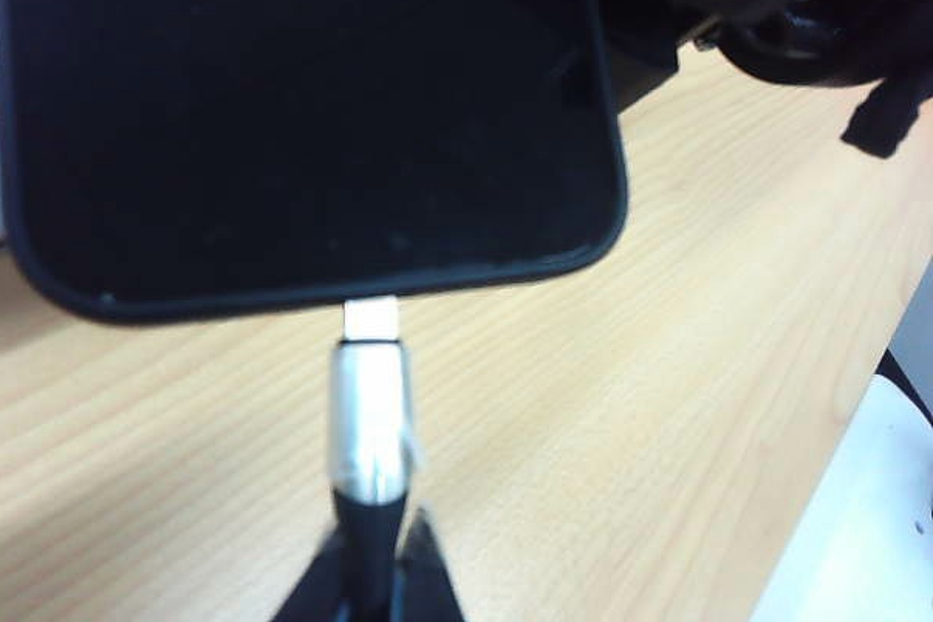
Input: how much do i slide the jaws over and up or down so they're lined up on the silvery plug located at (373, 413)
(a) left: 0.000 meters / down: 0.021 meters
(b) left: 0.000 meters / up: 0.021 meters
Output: (b) left: 0.000 meters / up: 0.021 meters
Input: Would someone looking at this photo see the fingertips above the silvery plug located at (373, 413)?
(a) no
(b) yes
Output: (a) no
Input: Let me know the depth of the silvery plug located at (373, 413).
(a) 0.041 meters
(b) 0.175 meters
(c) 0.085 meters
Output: (c) 0.085 meters
